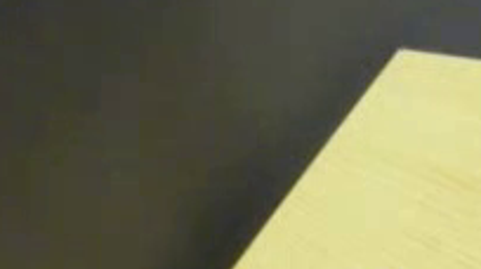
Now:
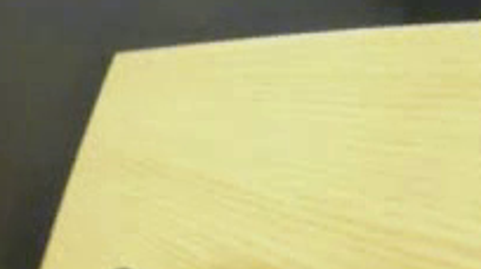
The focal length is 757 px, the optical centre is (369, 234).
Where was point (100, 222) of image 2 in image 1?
[365, 219]
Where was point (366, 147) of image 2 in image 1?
out of view
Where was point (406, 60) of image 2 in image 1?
out of view
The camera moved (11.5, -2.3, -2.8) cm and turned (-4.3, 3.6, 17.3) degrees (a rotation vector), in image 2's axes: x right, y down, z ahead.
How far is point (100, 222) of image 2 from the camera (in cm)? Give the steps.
Same point in image 1: (365, 219)
Lens distortion: too large to triangulate
Estimated depth ≈ 39.0 cm
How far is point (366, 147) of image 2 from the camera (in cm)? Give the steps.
Same point in image 1: out of view, so can't triangulate
Estimated depth ≈ 22.1 cm
